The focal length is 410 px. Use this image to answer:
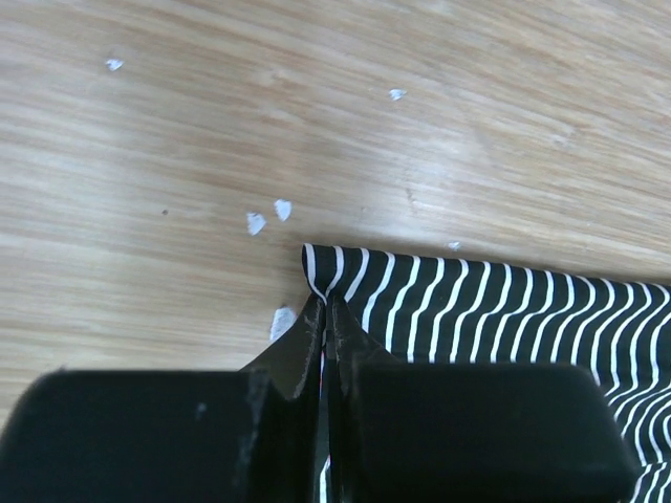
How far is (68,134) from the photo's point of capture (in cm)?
11.7

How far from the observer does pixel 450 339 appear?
170mm

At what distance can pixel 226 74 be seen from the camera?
118mm

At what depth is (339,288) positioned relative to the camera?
149 millimetres

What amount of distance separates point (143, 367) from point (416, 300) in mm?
106

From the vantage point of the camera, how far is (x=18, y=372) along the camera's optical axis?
144 mm

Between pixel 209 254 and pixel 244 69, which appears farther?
pixel 209 254

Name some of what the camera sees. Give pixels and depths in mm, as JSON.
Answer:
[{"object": "striped cloth", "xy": [503, 304], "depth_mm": 166}]

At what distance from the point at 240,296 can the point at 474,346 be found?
0.099 meters

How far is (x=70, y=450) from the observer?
3.0 cm

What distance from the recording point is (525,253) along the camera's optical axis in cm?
16.2

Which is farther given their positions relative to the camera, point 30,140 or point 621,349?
point 621,349

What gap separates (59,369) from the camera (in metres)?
0.146

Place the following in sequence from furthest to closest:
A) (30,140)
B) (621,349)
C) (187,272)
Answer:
(621,349)
(187,272)
(30,140)

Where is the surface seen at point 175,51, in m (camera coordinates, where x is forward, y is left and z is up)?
(0.114, 0.045, 0.056)

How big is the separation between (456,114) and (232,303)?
0.331 ft

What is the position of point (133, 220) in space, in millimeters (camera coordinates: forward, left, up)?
(130, 64, 11)

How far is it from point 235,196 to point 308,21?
0.185ft
